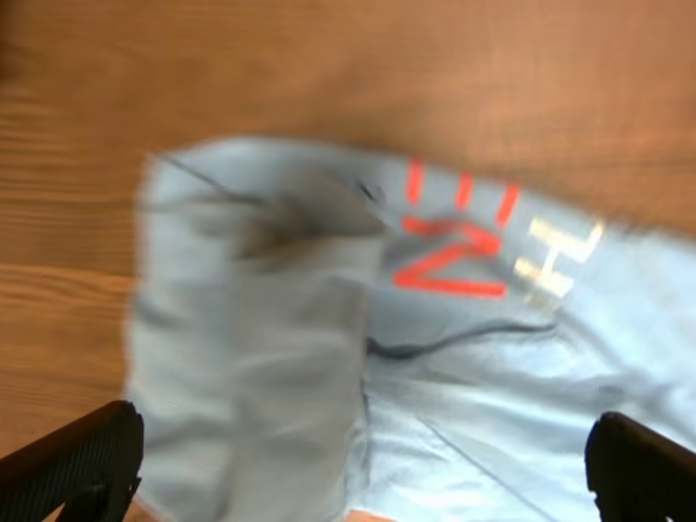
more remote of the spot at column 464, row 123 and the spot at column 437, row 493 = The spot at column 437, row 493.
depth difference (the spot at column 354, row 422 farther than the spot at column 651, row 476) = 0.194 meters.
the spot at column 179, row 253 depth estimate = 0.259 meters.
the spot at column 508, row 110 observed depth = 0.223 meters.
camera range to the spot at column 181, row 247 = 0.258 meters.
